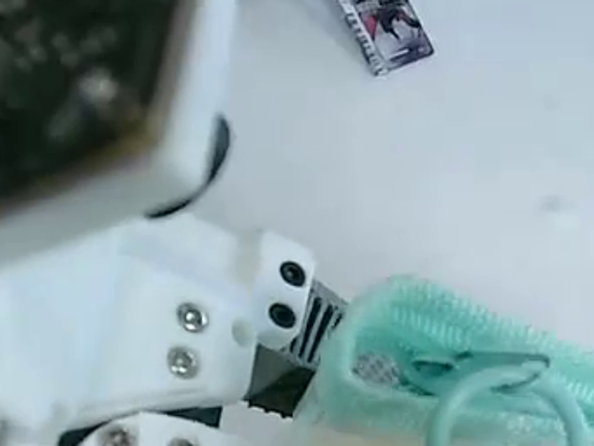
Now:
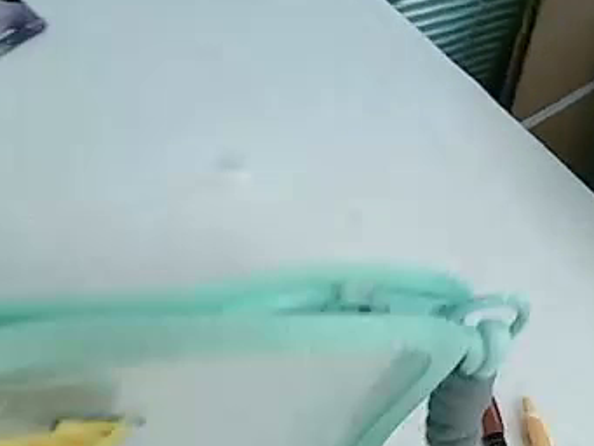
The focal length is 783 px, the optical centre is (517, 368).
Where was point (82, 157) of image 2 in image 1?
[440, 175]
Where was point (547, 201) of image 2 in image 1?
out of view
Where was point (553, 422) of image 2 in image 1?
out of view
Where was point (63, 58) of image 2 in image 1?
[442, 84]
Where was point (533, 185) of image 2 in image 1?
out of view
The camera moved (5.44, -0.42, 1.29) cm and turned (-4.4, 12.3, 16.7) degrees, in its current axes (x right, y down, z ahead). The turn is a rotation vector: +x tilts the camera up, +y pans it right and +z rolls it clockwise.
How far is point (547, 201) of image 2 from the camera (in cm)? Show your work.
Match in image 1: out of view, so can't triangulate
Depth by eye ≈ 53.0 cm
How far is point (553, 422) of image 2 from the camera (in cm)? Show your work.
Match in image 1: out of view, so can't triangulate
Depth by eye ≈ 43.0 cm
